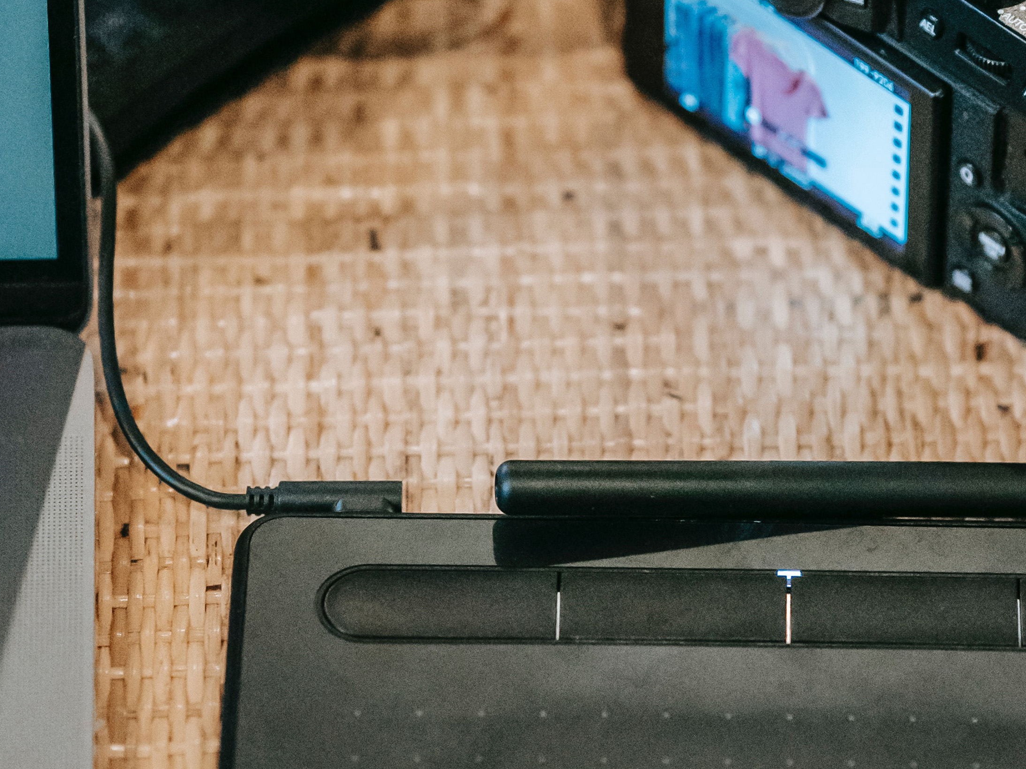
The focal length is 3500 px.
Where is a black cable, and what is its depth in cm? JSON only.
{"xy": [108, 347], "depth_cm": 67.6}
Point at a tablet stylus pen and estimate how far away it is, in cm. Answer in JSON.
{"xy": [872, 492], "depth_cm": 65.1}
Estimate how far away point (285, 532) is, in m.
0.647
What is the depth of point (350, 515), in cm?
65.3
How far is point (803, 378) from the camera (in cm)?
68.7
